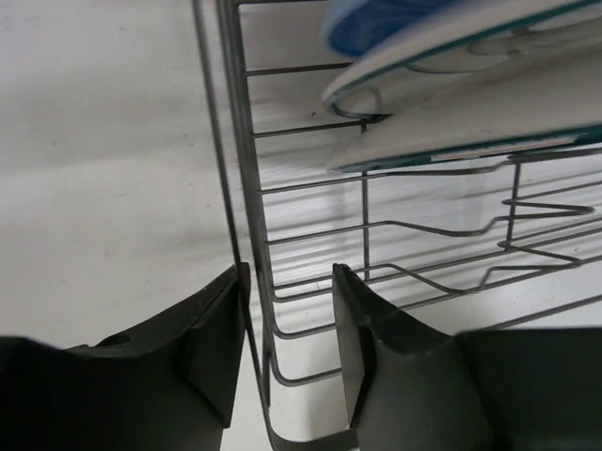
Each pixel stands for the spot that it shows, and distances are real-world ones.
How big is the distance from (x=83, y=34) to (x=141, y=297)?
0.476 feet

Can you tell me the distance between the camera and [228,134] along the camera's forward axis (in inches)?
8.05

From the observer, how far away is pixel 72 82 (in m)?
0.176

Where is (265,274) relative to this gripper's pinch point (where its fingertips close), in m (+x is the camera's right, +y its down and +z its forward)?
(-0.019, 0.012, 0.089)

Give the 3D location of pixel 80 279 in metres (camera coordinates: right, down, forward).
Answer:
(-0.130, 0.028, 0.212)

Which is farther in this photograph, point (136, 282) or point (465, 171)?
point (465, 171)

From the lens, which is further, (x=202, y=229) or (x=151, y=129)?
(x=202, y=229)

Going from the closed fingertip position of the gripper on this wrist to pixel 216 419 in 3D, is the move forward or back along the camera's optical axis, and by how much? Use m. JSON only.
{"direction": "back", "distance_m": 0.051}

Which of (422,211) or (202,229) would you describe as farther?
(422,211)

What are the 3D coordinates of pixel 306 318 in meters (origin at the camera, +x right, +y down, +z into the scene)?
(0.002, 0.065, 0.270)

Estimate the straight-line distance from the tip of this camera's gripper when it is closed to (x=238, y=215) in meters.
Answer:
0.086

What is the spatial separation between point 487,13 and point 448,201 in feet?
0.697

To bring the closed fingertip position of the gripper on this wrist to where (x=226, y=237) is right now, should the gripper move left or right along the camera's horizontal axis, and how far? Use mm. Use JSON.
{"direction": "left", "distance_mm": 42}

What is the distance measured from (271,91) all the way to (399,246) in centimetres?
14.1

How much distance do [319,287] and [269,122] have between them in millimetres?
119

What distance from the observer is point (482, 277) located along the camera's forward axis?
1.004 ft

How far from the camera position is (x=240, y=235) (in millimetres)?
230

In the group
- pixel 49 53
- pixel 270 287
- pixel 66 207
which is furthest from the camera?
pixel 270 287

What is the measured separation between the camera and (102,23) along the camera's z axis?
0.558ft

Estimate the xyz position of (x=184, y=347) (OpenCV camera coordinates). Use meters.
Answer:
(-0.024, 0.024, 0.074)

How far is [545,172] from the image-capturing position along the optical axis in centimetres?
28.2

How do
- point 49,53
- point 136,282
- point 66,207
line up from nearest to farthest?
point 49,53 → point 66,207 → point 136,282

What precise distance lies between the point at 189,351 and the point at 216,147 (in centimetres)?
15.0

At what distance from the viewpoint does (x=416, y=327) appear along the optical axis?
3.22 inches

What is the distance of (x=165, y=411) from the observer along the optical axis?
64 millimetres

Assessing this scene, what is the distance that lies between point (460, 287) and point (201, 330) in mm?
268

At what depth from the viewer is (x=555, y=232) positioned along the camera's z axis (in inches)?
12.24
